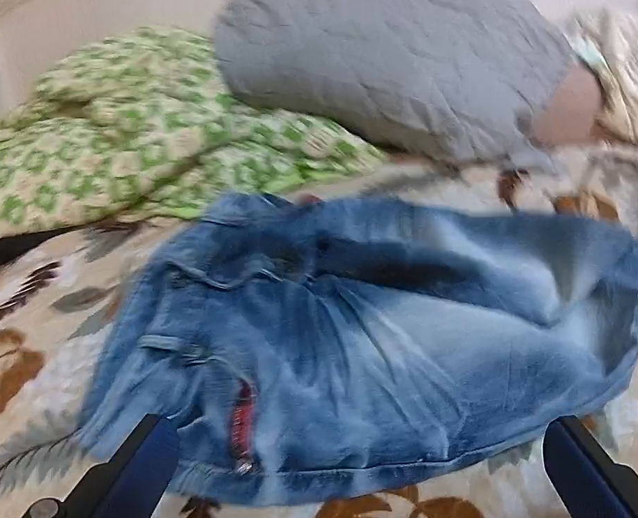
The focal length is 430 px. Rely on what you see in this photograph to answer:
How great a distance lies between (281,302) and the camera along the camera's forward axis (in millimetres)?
351

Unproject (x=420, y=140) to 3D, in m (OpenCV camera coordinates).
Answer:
(0.145, -0.175, 0.596)

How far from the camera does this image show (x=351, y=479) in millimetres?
224

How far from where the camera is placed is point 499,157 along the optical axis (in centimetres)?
57.8

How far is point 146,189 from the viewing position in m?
0.544

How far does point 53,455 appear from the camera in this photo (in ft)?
0.843

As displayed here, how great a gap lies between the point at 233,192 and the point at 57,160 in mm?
293

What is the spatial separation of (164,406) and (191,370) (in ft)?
0.112

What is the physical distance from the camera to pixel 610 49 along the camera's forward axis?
0.641 metres

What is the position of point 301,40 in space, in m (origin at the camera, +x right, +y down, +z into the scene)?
(-0.033, -0.340, 0.607)

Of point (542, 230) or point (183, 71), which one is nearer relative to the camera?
point (542, 230)

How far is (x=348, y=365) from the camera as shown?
298 millimetres

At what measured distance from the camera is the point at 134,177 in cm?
52.9

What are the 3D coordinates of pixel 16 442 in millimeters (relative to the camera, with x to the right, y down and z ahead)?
(-256, 142, 265)

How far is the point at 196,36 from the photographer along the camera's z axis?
669 millimetres

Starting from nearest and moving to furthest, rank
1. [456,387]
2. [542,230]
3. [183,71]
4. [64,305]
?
[456,387]
[542,230]
[64,305]
[183,71]

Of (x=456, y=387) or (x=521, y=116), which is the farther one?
(x=521, y=116)

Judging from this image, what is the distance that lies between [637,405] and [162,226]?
0.550m

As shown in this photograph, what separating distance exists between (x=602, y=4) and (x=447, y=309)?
1047mm

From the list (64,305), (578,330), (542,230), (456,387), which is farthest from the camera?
(64,305)

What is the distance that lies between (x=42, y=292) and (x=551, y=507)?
0.554 m

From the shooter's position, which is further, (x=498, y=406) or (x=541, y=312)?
(x=541, y=312)

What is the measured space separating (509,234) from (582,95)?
52.4 cm
